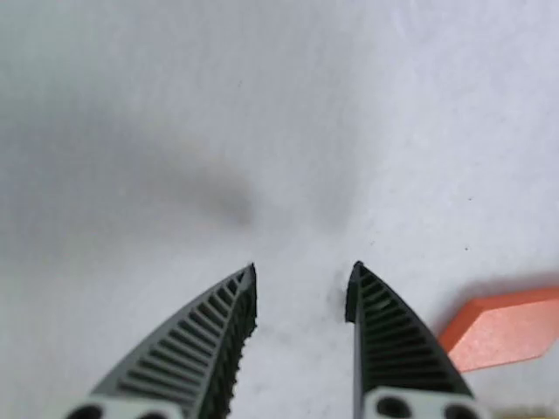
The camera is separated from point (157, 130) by 5.2 in.
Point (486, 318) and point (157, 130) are 5.3 in apart.
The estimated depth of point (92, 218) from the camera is 5.2 in.
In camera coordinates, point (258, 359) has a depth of 5.8 in.
